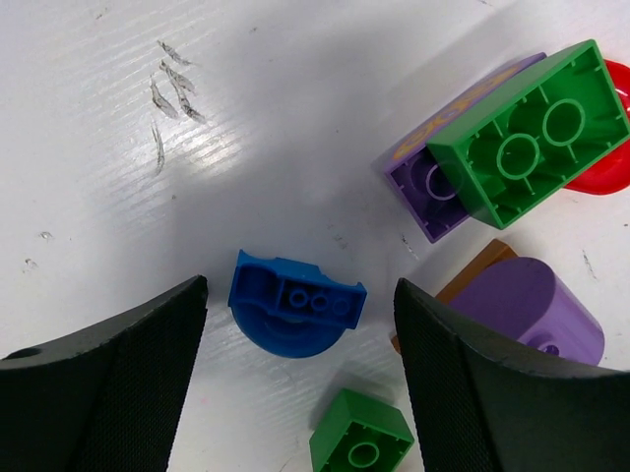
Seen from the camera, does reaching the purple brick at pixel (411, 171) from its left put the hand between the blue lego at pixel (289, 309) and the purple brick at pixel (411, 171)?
yes
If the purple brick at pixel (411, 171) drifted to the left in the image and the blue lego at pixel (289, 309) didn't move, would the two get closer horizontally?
yes
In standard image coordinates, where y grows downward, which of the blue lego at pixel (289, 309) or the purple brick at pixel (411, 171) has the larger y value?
the blue lego
